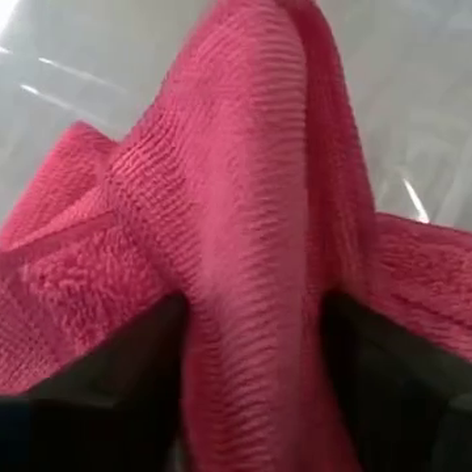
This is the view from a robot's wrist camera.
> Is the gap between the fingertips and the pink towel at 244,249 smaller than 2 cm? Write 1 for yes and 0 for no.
0
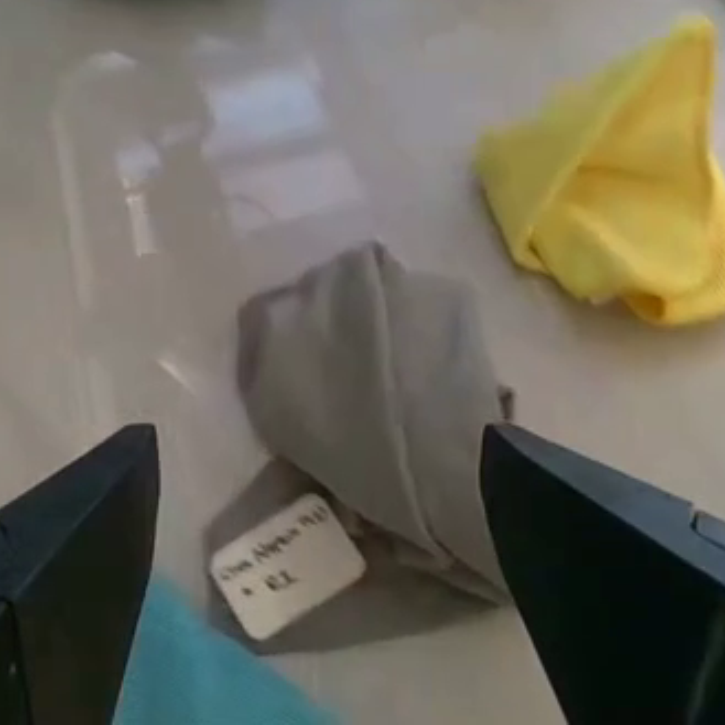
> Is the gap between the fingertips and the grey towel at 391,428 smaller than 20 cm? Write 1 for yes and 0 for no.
1
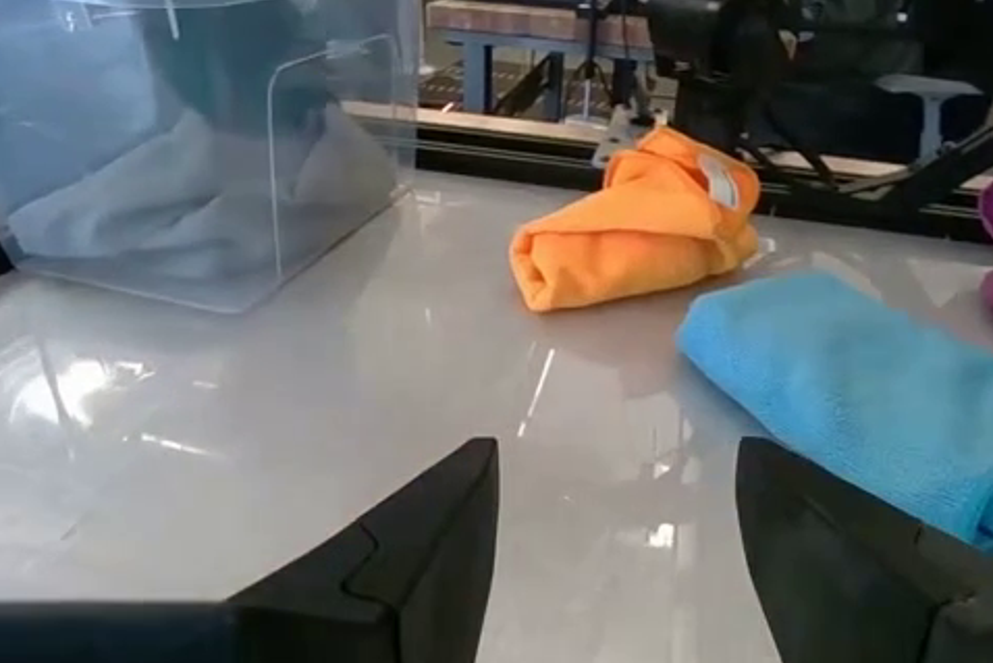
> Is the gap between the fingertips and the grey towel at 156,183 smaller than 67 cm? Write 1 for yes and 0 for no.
1
